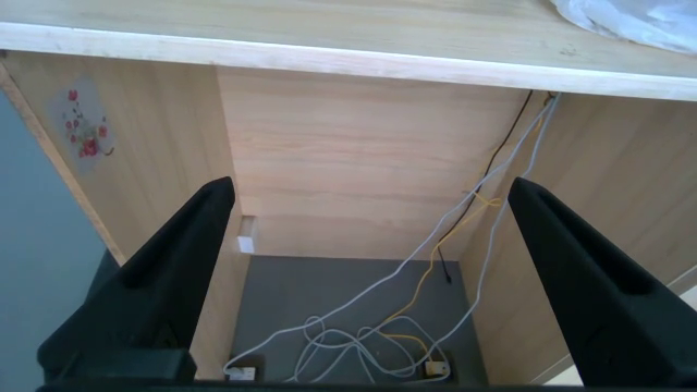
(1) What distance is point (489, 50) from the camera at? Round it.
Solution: 10 inches
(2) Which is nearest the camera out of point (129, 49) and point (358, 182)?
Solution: point (129, 49)
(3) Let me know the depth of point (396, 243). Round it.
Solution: 47 inches
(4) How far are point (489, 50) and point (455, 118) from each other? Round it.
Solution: 25 inches
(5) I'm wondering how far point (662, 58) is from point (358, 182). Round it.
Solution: 29 inches
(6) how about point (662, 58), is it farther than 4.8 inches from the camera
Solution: yes
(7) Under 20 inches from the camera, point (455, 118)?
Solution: no
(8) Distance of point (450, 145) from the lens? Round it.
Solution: 36 inches
